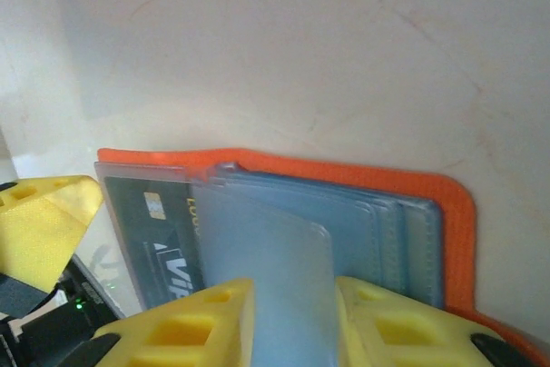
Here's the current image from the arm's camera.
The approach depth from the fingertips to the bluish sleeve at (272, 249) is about 1.8 centimetres.
